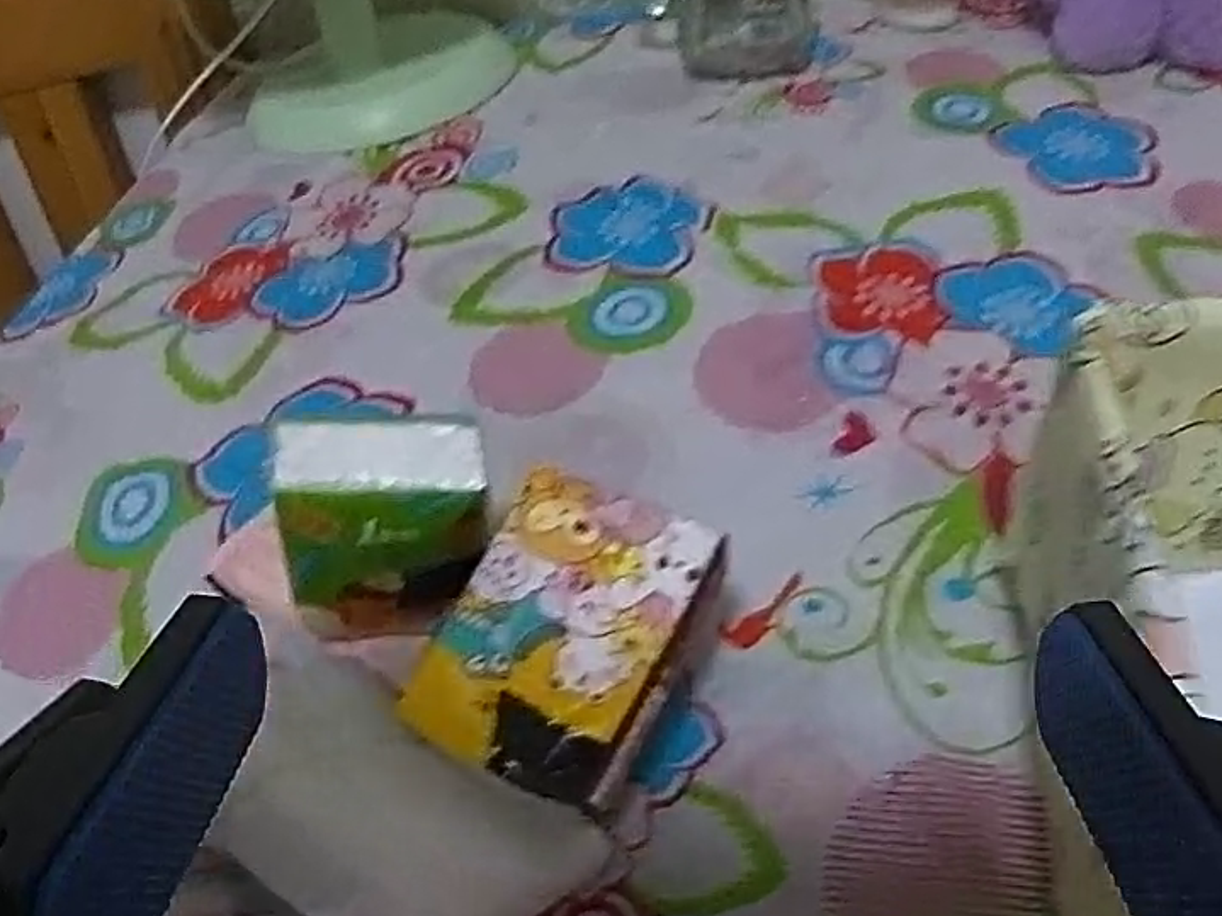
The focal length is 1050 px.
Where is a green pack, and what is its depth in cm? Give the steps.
Position in the image: (376, 520)
Edges: (272, 514), (486, 514)
Apparent span = 486 - 272 = 214 px
Real span ≈ 5.3 cm
Depth = focal length * real span / apparent span = 1050 * 5.3 / 214 = 26.0 cm
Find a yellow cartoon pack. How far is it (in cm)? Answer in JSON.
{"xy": [563, 631], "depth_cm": 22.6}
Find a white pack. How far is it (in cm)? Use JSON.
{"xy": [401, 843], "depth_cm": 19.0}
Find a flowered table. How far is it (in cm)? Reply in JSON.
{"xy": [656, 250], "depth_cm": 44.0}
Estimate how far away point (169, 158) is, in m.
0.602
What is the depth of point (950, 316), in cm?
38.0
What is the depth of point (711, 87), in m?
0.570
